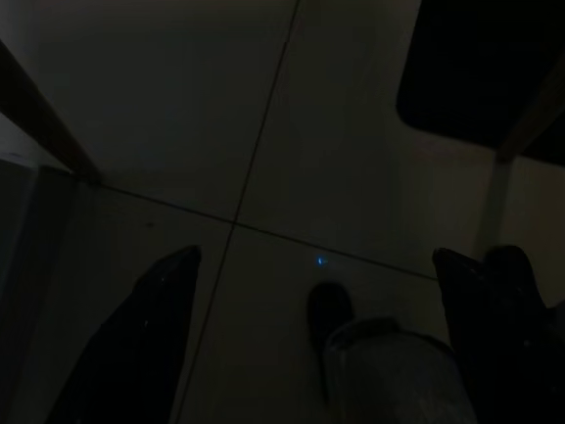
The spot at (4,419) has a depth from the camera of 616 millimeters.
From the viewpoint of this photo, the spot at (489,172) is 624 millimeters away.
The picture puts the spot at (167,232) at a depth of 634 millimeters.
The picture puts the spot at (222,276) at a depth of 627 millimeters.
